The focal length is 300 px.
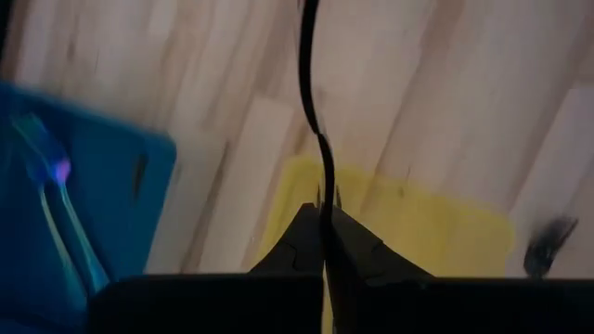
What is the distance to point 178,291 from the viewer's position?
34 mm

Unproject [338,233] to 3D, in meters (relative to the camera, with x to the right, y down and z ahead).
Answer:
(0.011, 0.017, 0.083)

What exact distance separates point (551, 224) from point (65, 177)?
491mm

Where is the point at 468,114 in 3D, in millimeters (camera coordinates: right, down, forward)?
(161, -53, 284)

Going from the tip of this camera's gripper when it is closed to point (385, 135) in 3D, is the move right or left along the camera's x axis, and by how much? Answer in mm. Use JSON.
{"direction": "right", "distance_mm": 73}

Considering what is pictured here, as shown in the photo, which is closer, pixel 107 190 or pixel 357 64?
pixel 357 64

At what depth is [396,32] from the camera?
0.912 feet

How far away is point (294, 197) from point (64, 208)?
0.786 feet

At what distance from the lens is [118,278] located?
318mm

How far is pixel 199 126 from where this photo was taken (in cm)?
29.7

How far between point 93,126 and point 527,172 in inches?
16.94

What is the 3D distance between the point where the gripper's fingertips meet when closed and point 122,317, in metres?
0.08

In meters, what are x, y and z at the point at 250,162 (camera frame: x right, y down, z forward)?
(-0.048, -0.007, 0.299)

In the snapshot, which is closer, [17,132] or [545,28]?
[545,28]

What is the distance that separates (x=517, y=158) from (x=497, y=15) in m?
0.13

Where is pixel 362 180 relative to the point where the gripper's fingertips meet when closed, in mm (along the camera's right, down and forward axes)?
(52, -9, 186)

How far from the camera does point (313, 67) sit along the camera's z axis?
0.934 ft

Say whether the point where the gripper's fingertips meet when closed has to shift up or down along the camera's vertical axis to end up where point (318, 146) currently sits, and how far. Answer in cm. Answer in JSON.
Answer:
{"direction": "up", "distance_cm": 4.2}

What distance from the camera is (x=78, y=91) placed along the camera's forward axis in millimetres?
298

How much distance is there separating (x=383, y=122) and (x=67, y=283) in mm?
371

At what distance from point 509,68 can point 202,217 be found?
0.33m

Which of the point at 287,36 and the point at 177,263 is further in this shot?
the point at 177,263

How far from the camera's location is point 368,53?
28.1 cm

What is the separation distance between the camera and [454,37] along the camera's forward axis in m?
0.28

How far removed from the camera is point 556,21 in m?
0.27
